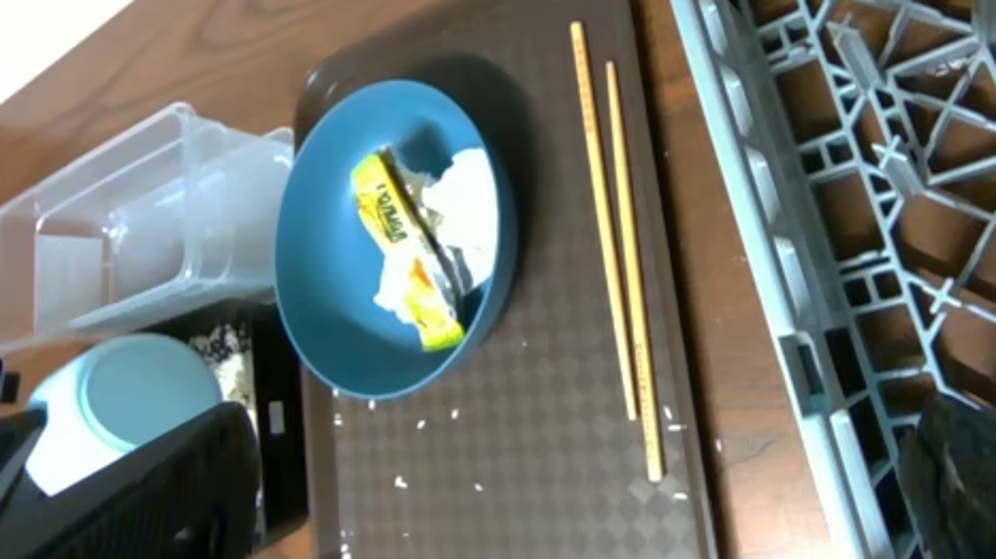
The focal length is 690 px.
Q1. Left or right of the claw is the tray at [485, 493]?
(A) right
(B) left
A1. B

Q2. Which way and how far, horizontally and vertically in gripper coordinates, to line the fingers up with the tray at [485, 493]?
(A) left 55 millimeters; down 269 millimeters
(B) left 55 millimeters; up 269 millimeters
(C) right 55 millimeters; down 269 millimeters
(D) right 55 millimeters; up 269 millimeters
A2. A

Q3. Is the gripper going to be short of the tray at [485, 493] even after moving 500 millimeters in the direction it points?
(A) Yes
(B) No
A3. B

